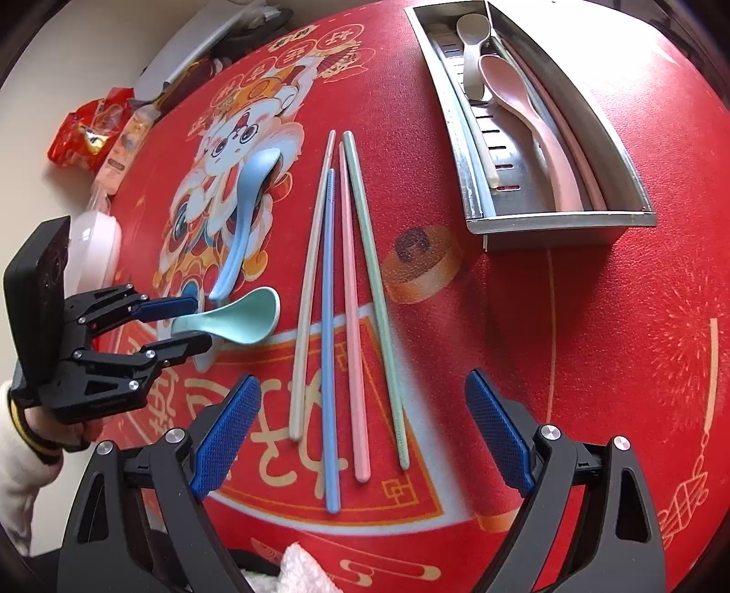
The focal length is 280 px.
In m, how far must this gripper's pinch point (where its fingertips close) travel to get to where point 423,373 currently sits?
0.03

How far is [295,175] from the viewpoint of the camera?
0.21 m

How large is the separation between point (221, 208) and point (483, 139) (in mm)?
233

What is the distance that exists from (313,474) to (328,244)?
0.14 meters

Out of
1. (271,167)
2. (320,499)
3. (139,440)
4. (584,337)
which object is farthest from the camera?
(139,440)

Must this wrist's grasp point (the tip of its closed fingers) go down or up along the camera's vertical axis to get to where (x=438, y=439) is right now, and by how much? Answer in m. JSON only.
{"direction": "down", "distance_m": 0.032}

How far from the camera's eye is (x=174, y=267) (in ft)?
0.84

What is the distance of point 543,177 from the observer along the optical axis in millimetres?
129

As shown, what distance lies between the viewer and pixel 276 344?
17.8 cm

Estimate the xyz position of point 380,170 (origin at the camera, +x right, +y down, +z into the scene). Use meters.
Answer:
(0.014, -0.089, 0.175)

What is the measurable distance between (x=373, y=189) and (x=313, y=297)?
8.0 cm

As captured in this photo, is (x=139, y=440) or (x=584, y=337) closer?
(x=584, y=337)

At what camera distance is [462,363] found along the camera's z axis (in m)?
0.13

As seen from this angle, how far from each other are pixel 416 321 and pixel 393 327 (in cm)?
1.3

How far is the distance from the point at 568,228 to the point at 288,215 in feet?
0.59

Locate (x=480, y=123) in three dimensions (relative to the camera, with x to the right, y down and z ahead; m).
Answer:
(0.082, -0.122, 0.151)

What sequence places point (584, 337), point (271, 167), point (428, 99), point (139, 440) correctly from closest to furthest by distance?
1. point (584, 337)
2. point (428, 99)
3. point (271, 167)
4. point (139, 440)

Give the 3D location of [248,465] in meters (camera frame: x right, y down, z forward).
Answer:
(-0.081, 0.118, 0.168)

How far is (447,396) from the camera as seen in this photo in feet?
0.43

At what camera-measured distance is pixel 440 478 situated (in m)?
0.12

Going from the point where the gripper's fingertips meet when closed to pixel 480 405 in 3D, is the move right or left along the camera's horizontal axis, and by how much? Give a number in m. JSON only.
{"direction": "right", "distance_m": 0.045}

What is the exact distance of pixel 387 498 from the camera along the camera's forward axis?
0.13 m

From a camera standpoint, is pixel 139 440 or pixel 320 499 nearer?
pixel 320 499

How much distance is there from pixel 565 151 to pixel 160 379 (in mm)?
395

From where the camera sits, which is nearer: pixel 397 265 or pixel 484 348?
pixel 484 348

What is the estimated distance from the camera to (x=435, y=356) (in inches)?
5.42

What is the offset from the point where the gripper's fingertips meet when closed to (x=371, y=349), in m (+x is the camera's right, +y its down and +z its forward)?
(0.005, -0.011, 0.023)
